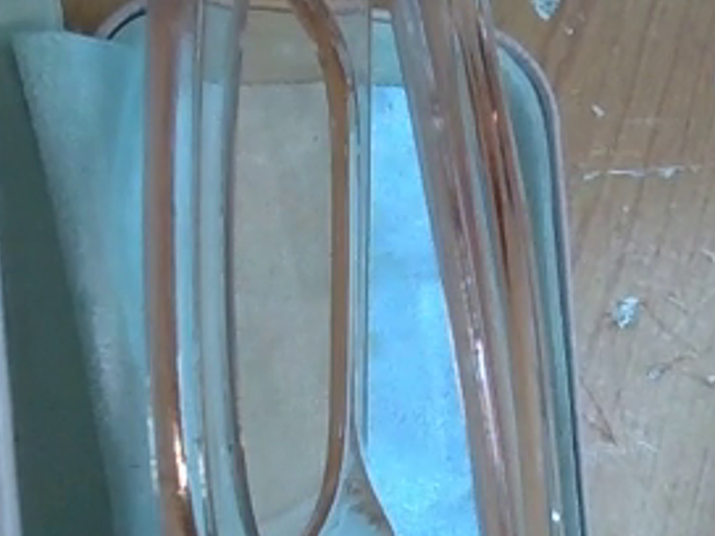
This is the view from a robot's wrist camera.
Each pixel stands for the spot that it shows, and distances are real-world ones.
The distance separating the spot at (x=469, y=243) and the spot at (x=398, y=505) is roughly 0.039 m.
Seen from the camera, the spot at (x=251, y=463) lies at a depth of 0.135 m.
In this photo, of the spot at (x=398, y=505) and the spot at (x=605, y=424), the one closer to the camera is the spot at (x=398, y=505).
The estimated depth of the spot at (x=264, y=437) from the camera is 0.137 m.
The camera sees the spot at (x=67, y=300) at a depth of 0.130 m.
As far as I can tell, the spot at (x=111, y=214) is 0.130 m from the camera.
